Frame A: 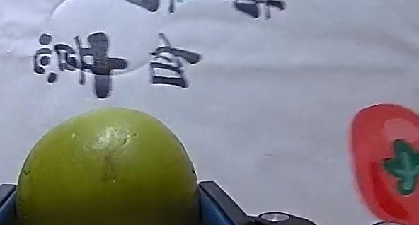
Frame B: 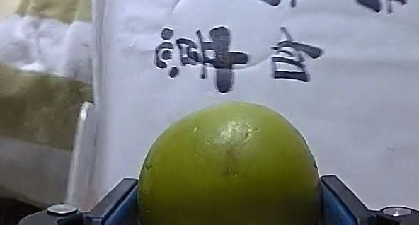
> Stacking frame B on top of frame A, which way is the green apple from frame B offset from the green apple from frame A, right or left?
right
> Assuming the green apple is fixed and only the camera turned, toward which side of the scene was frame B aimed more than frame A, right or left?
left
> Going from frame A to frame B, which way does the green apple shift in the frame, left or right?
right
